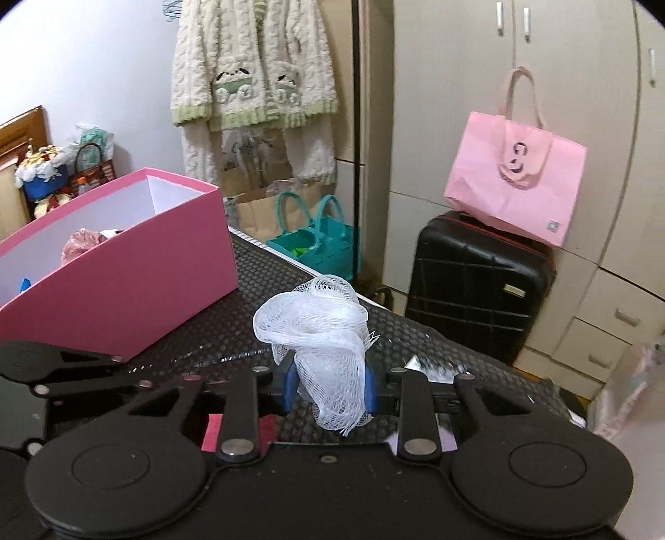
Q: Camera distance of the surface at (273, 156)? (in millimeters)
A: 1319mm
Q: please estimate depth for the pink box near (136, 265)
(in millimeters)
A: 211mm
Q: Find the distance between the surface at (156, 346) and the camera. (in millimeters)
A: 251mm
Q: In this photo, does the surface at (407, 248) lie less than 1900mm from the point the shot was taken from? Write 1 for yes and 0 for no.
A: 1
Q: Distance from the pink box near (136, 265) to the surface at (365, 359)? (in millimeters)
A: 194mm
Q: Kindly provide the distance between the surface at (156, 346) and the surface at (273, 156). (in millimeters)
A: 1261mm
